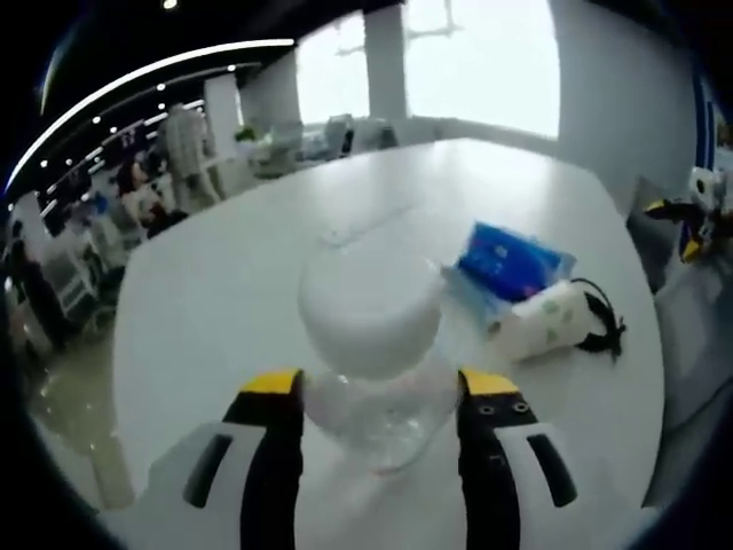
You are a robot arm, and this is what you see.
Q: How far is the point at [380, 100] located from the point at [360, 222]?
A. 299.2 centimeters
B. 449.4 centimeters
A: A
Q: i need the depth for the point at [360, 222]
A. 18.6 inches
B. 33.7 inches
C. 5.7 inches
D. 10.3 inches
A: A
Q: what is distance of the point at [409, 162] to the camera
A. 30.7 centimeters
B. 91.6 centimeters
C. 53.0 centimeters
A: B
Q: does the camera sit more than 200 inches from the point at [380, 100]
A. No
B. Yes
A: A
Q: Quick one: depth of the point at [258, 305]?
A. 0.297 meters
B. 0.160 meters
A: A
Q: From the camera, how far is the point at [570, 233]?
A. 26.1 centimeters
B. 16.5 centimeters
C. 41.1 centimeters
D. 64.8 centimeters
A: C
